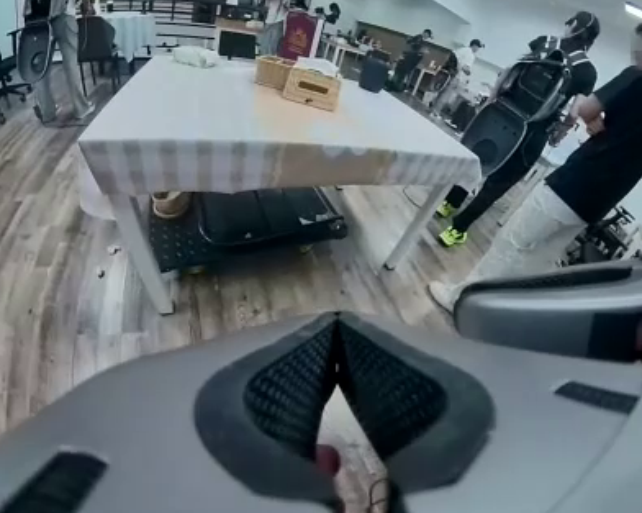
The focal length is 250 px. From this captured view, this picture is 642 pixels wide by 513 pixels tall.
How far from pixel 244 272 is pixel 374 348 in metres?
1.126

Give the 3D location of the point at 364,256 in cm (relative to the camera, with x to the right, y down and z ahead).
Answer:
(24.9, 0.4, 142.9)

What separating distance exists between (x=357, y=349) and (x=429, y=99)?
5.992 meters

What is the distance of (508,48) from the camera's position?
287.3 cm

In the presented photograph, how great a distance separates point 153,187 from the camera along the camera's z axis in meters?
0.468

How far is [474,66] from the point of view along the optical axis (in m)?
3.577

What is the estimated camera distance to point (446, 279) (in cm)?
149.7

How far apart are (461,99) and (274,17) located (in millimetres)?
3657

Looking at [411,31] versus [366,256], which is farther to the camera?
[411,31]

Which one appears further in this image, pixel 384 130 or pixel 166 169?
pixel 384 130

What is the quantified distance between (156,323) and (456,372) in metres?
1.106

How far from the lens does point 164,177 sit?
0.458 metres

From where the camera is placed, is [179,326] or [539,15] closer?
[179,326]

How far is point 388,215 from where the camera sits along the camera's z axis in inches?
68.60

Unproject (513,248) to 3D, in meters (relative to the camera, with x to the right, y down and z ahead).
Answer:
(0.906, 0.004, 0.996)

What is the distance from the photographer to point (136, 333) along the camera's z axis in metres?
0.852

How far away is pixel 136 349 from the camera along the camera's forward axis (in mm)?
818
